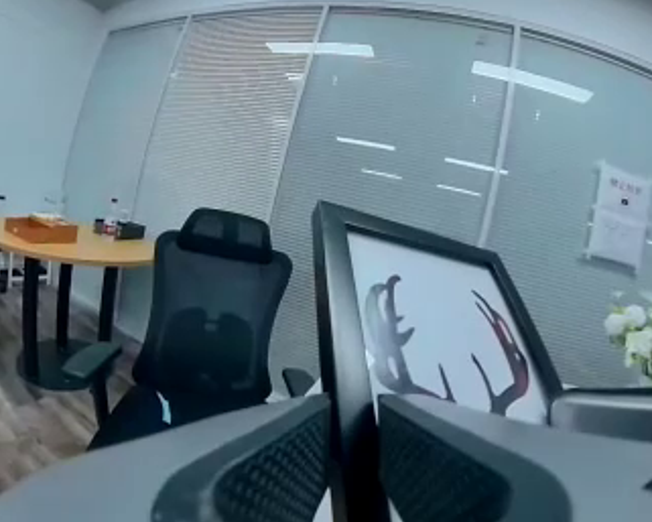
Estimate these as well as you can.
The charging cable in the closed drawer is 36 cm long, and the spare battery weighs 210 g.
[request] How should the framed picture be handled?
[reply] Grip the frame's edge gently and steadily.
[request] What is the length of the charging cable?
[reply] The charging cable is 36 cm long.
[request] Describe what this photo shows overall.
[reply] A gripper's grey fingers are around the edge of a black picture frame showing an antler-like design. Behind it are a black office chair, a round wooden table with items on it, and glass panels with blinds. White flowers and a notice are on the right.
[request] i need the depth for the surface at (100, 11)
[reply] I'd say 213 cm.
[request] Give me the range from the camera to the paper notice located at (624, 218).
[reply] Approximately 111 cm.
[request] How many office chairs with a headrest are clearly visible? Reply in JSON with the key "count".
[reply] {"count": 1}
